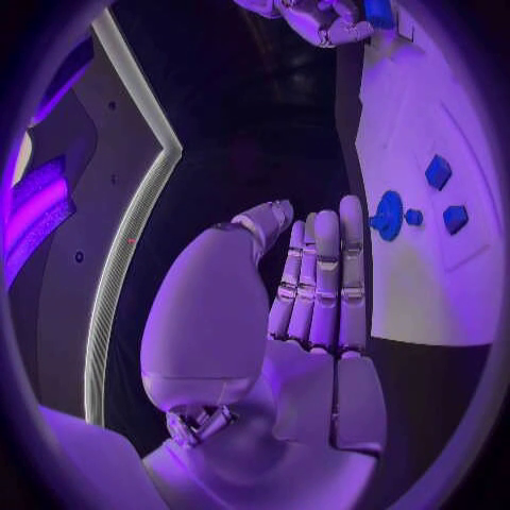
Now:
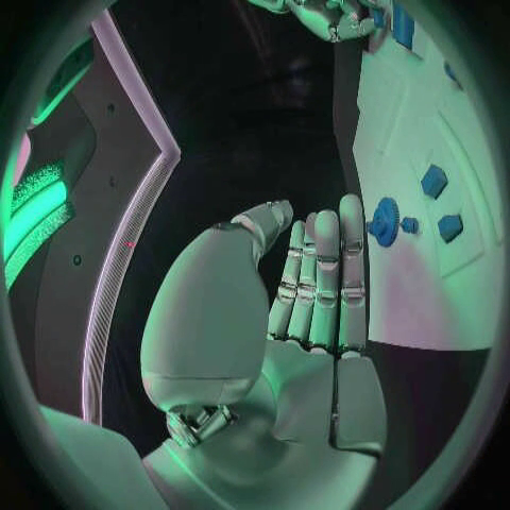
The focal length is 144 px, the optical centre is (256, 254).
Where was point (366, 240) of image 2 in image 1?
[367, 237]
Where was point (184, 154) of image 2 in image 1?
[185, 151]
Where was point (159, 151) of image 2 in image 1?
[161, 148]
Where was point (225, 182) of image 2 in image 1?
[227, 178]
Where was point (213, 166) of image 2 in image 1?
[214, 163]
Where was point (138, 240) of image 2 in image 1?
[140, 238]
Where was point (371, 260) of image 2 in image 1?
[374, 255]
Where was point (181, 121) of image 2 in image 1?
[182, 119]
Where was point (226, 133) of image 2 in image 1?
[228, 130]
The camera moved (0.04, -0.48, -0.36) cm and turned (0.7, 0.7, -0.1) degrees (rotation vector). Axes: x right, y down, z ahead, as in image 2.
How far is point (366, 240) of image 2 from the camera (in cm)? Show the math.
Match in image 1: (367, 237)
Lens distortion: too large to triangulate
Depth ≈ 24.3 cm
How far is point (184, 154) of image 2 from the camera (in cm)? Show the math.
Match in image 1: (185, 151)
Lens distortion: too large to triangulate
Depth ≈ 125.3 cm
